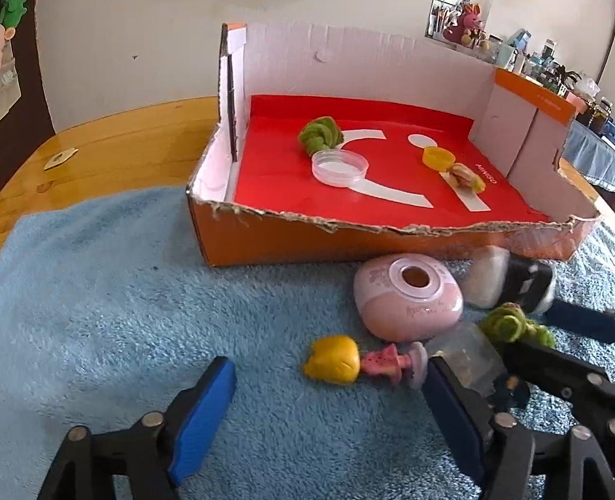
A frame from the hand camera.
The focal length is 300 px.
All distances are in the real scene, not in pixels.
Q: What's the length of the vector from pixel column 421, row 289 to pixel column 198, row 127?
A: 28.9 cm
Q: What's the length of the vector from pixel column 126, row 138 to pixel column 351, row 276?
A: 31.6 cm
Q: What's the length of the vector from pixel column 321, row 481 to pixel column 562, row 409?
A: 13.6 cm
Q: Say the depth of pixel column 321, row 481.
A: 8.5 cm
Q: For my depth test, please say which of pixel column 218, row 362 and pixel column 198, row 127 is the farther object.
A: Pixel column 198, row 127
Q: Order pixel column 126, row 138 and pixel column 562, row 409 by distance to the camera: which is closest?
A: Pixel column 562, row 409
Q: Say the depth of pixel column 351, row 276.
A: 15.1 cm
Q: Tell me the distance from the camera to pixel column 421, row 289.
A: 12.2 cm
